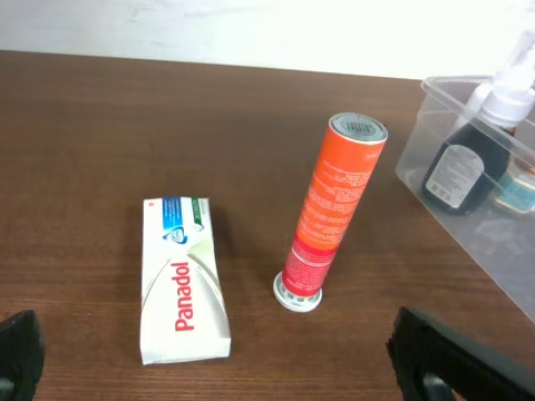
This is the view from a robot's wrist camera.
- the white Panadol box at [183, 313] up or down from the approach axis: down
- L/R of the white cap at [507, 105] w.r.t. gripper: right
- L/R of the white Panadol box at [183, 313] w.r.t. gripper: left
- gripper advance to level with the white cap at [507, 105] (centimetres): 21
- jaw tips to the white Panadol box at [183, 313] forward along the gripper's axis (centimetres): 9
